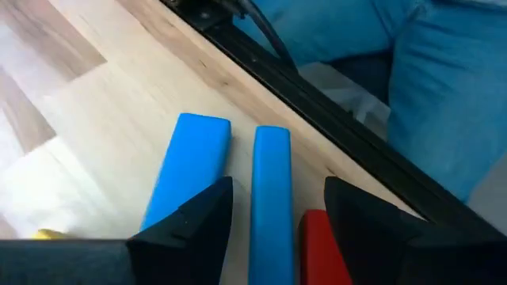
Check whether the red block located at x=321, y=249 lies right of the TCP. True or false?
True.
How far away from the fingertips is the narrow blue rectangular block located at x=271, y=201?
Measured at the fingertips, my distance to the narrow blue rectangular block located at x=271, y=201 is 0.5 inches.
